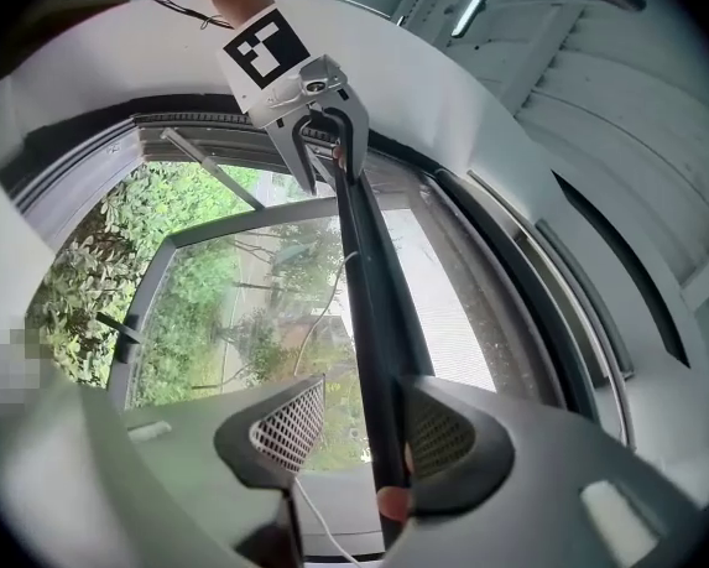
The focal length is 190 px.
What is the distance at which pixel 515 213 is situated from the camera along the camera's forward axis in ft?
1.099

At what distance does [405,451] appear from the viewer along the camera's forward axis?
8.5 centimetres

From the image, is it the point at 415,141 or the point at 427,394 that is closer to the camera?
the point at 427,394

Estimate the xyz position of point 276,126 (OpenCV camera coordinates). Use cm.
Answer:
(-8.3, -16.5, 15.6)

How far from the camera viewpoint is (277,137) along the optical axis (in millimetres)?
165

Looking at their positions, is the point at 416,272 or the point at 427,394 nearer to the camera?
the point at 427,394

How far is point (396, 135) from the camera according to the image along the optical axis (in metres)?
0.369

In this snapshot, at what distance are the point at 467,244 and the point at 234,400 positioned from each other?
0.386 metres

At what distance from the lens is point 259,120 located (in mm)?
148

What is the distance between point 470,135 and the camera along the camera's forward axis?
364 millimetres

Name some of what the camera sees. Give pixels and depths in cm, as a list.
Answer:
- bar [373, 302]: 12.7 cm

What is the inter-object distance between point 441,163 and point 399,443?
58.4 centimetres

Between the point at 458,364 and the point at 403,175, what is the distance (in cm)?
43.4

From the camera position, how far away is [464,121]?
335mm

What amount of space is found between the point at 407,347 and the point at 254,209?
0.516 meters

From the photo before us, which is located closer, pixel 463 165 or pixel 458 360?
pixel 458 360

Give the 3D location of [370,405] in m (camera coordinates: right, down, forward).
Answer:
(0.009, 0.072, 0.100)

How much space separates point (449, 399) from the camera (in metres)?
0.068
